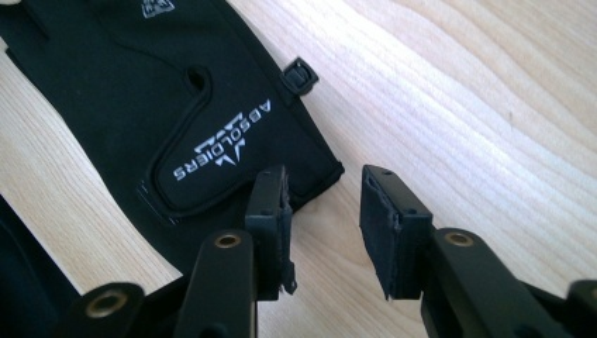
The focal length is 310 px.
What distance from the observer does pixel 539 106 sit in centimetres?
15.4

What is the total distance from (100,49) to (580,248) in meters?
0.248

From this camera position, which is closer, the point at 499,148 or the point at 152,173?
the point at 152,173

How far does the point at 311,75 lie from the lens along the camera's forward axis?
13.1cm

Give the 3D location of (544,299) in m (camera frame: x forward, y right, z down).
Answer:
(0.061, 0.050, 0.026)

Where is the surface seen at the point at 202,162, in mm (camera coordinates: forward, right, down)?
(130, -41, -3)

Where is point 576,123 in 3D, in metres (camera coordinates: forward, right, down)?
(0.151, 0.139, -0.023)

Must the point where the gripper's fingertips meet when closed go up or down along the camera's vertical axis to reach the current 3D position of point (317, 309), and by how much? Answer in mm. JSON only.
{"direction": "down", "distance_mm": 61}

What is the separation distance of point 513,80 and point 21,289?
297mm

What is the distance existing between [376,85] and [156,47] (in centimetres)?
11.0

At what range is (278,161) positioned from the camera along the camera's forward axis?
5.19 inches

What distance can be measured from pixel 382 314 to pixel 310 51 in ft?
0.458

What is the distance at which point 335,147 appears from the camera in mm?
159

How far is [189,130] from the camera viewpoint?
13.3cm

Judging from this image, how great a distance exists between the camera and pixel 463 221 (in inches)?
5.86

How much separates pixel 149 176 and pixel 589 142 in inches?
8.19

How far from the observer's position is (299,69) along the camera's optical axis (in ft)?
0.434

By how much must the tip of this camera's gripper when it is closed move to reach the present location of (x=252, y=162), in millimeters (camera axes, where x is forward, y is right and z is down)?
(18, -28, -9)

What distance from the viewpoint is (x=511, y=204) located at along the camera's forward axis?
0.148 meters

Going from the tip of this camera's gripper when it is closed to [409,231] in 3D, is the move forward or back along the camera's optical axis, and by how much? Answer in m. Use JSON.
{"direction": "back", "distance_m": 0.039}

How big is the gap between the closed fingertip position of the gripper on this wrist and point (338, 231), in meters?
0.048

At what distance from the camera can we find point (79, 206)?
16.4 centimetres
